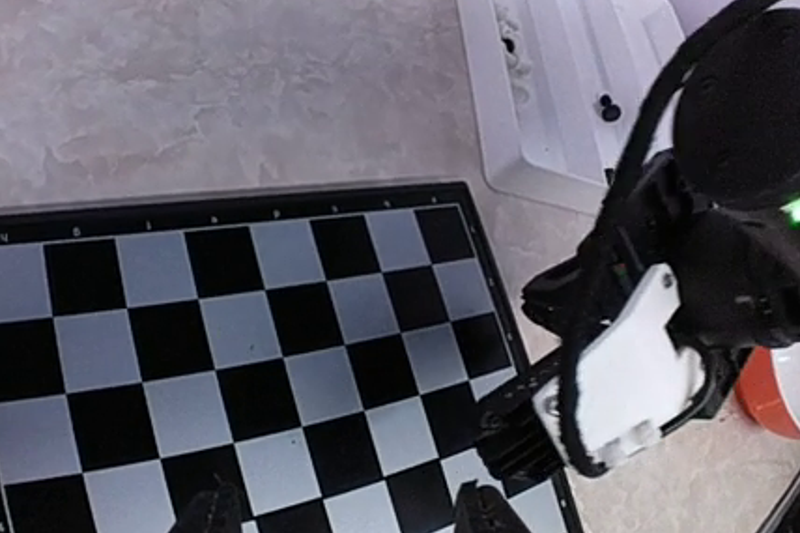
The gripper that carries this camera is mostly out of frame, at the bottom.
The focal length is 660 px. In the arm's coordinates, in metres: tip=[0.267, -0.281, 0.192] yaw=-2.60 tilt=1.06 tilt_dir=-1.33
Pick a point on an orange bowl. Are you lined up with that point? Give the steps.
Orange bowl: at (778, 399)
Spot straight below the gripper: (138, 526)
Gap right in the picture ≈ 0.408 m
Gap up in the picture ≈ 0.056 m
Picture right, in the arm's axes = (cos(yaw), sin(yaw)) = (cos(-2.60), sin(-2.60)) = (-0.857, -0.516)
Picture up, in the arm's axes = (-sin(yaw), cos(yaw)) = (0.516, -0.857)
Move = gap right × picture right + gap up × picture up = 0.408 × (-0.857, -0.516) + 0.056 × (0.516, -0.857) = (-0.321, -0.259) m
New position = tip + move = (0.267, -0.281) + (-0.321, -0.259) = (-0.054, -0.540) m
Length of the move = √((-0.321)² + (-0.259)²) = 0.412 m
Lined up (within 0.02 m)? 0.412 ≥ 0.02, so no
